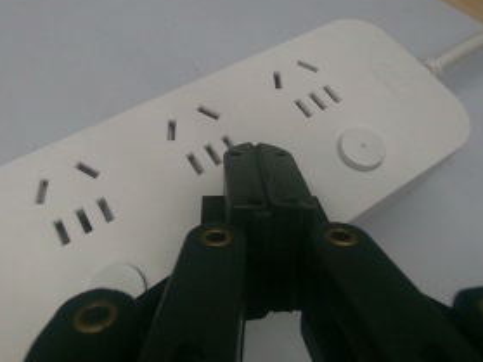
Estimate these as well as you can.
The real width of the round white button near (362, 149) is roughly 1.4 cm.
Measured from the camera, the round white button near (362, 149) is 11.6 cm away.
